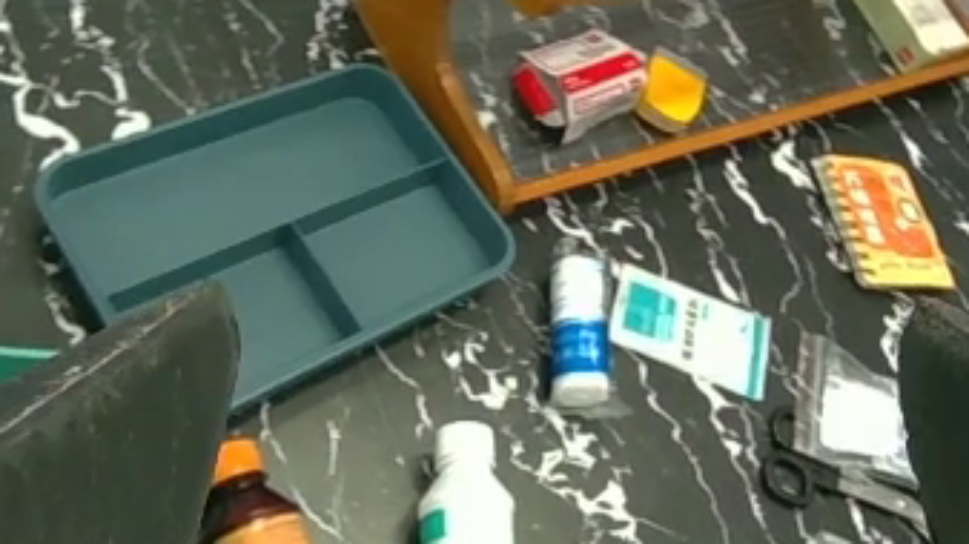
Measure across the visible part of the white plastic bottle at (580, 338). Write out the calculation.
Physical size ~ 9.2 cm
Opposite edges: (580, 250), (580, 407)
Size in the image = 407 - 250 = 157 px
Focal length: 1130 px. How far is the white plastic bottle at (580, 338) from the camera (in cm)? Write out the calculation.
Distance from the camera = focal length * physical size / size in the image = 1130 * 9.2 / 157 = 66.2 cm
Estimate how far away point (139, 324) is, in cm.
12.8
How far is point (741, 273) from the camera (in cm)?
72.5
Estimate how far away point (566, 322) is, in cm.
62.3
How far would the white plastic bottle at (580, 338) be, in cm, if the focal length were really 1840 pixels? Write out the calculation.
Distance from the camera = focal length * physical size / size in the image = 1840 * 9.2 / 157 = 107.8 cm
